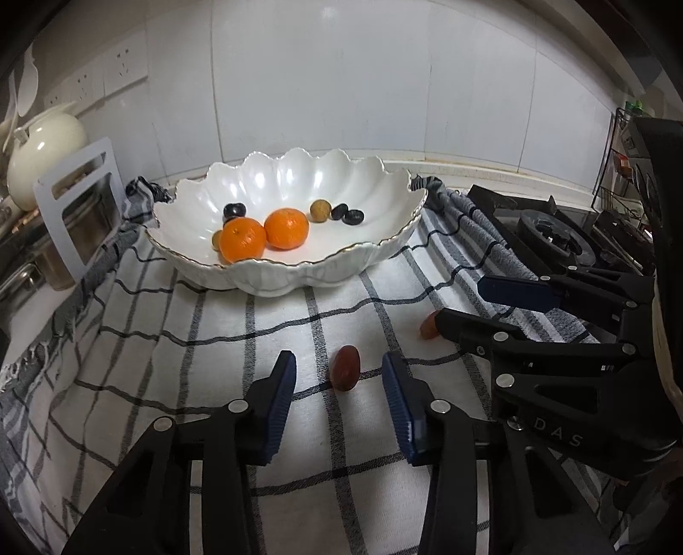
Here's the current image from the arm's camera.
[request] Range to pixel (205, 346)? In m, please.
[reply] 0.183 m
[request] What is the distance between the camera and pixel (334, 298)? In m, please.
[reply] 0.223 m
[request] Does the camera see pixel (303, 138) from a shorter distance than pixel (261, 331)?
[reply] no
